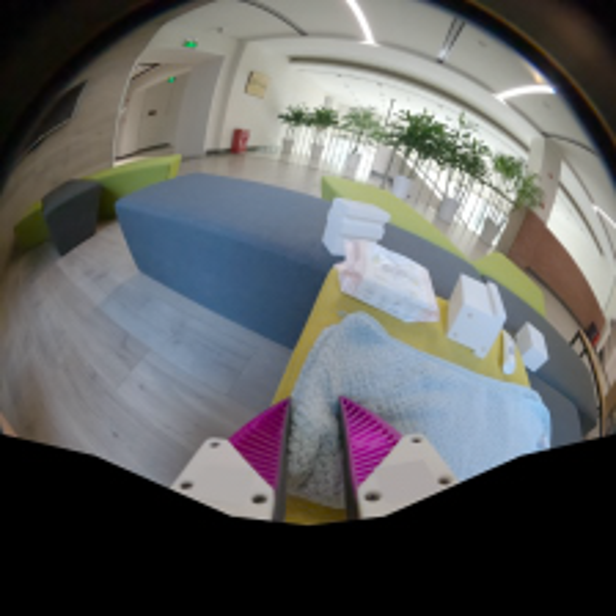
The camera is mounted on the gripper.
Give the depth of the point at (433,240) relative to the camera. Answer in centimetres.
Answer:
83.1
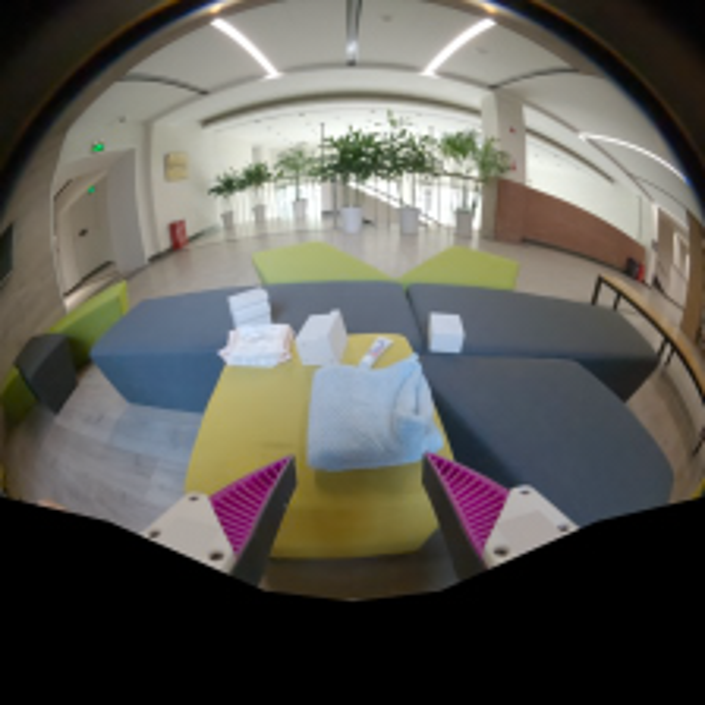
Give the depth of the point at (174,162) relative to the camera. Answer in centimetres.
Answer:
356.8
